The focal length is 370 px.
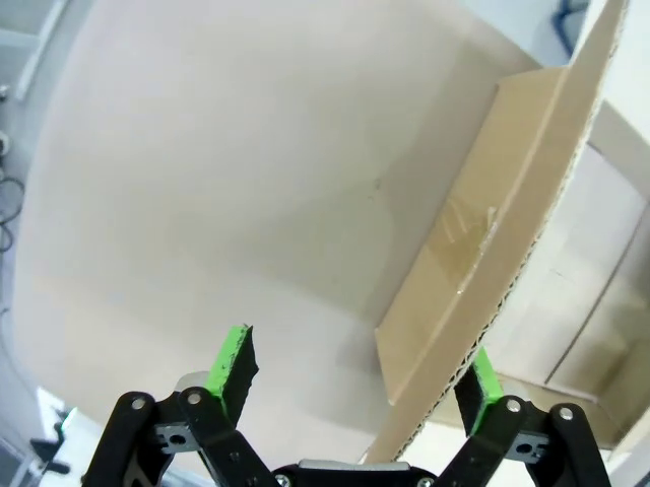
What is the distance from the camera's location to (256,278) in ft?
1.048

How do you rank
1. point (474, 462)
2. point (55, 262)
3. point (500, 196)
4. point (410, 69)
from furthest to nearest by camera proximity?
point (55, 262), point (410, 69), point (500, 196), point (474, 462)

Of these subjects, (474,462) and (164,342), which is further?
(164,342)

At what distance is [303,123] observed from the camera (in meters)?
0.279

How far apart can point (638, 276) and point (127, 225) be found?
54.1 cm

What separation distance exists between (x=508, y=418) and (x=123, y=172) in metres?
0.329

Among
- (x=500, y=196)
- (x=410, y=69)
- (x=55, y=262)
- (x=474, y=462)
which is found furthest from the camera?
(x=55, y=262)

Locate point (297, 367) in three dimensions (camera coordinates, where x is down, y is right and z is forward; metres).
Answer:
(0.116, -0.028, 0.348)

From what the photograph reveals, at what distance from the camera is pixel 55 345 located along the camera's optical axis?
0.350 metres

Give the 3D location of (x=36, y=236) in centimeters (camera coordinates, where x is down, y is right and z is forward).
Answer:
(-1.3, -31.0, 31.0)

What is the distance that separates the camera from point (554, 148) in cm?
14.4

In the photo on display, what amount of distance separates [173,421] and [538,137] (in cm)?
21.3

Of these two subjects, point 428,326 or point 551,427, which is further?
point 428,326

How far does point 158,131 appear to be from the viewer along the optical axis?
280mm

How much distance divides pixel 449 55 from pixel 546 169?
16.6cm

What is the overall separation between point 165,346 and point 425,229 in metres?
0.276

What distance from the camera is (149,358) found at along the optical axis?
349 mm

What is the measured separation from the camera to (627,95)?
0.538 feet

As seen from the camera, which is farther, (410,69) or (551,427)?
(410,69)

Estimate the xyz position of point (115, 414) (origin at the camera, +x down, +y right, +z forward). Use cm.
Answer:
(4.9, -6.2, 8.9)

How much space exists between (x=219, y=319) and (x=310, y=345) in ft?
0.290

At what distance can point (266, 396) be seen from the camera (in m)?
0.360

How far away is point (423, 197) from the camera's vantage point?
0.295 metres
